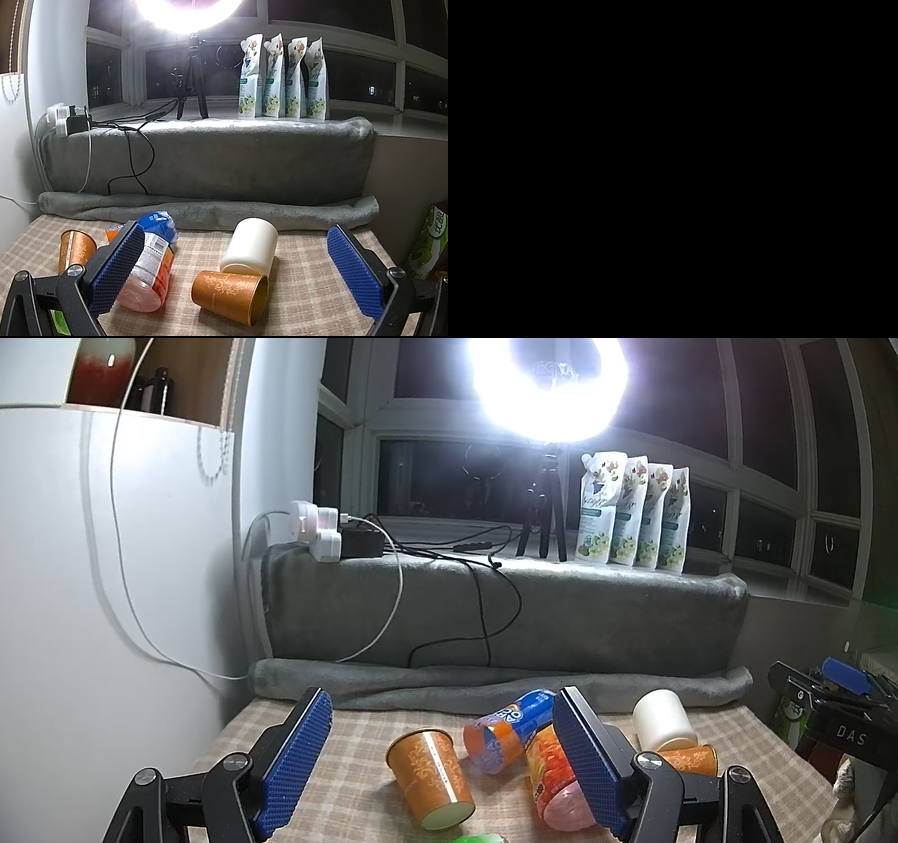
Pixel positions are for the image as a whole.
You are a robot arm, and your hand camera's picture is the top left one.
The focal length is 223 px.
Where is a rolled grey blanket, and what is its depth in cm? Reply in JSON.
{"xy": [207, 211], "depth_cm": 42.3}
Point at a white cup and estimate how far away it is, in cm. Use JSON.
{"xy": [251, 250], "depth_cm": 28.2}
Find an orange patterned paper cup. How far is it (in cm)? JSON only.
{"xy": [229, 295], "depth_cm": 22.0}
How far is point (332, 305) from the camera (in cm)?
24.1
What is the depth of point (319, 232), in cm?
40.6
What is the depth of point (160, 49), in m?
1.067
